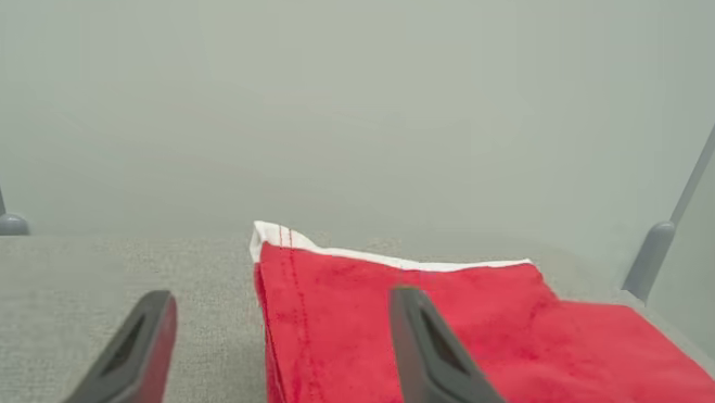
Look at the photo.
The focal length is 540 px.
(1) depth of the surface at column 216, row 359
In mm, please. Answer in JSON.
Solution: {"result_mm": 271}
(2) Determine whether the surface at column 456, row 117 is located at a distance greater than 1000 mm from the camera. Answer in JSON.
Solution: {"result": false}
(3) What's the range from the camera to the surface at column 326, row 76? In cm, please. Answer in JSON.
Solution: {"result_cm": 66.5}
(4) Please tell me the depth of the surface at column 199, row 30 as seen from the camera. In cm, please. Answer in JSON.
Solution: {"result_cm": 60.8}
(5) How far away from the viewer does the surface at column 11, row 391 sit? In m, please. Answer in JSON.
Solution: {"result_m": 0.224}
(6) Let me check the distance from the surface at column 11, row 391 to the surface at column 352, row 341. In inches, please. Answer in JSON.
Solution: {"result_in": 6.6}
